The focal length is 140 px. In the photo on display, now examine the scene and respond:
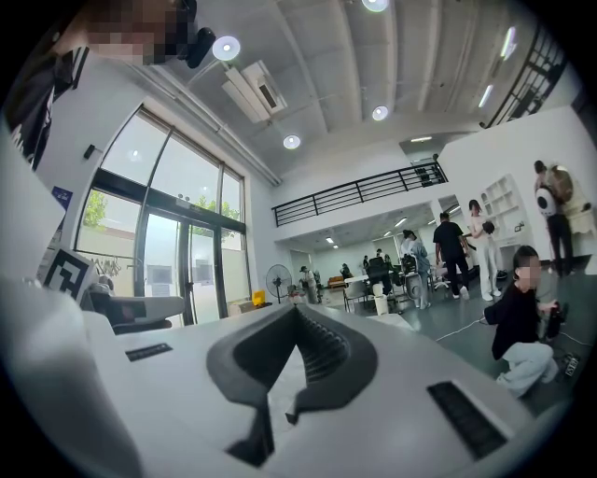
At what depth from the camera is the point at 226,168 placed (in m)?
3.543

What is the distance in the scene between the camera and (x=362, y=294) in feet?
8.730

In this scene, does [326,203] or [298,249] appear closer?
[326,203]

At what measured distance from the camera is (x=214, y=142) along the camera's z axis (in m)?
2.804

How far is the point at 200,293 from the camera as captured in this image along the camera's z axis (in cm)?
212.2

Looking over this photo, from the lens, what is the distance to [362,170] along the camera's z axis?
4.106 m

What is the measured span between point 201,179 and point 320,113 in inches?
162.92

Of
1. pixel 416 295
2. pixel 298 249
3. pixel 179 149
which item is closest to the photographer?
pixel 416 295

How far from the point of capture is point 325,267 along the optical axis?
7213 millimetres

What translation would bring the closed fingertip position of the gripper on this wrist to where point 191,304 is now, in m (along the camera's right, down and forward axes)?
(-1.816, 1.110, 1.777)

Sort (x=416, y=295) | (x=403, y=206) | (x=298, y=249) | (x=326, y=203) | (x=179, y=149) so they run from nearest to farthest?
(x=416, y=295) < (x=179, y=149) < (x=403, y=206) < (x=326, y=203) < (x=298, y=249)

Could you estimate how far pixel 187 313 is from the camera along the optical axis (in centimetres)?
177.5

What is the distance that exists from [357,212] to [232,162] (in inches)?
151.50

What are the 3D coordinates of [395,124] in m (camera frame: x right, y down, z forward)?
(3.440, -3.988, 3.664)

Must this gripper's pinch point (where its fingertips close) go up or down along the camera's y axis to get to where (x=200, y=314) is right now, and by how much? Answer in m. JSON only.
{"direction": "down", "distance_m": 1.328}

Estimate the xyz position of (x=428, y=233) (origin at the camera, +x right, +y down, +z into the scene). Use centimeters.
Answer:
(685.8, -10.1, 596.3)

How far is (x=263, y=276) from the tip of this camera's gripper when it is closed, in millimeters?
3799

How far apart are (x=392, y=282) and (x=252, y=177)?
4.888 metres

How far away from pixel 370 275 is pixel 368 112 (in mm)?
5421

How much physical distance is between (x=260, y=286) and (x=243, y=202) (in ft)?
8.115

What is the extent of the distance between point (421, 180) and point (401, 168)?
740 millimetres

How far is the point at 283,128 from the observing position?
13.507 ft

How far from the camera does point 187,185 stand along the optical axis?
234.9cm

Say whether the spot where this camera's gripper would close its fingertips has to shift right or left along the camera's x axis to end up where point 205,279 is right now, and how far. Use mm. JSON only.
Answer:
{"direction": "left", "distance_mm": 1786}

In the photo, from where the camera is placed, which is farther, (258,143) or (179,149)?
(258,143)

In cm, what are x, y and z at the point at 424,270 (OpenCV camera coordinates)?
(206.2, 57.1, 183.9)

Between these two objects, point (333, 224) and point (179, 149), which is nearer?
point (179, 149)
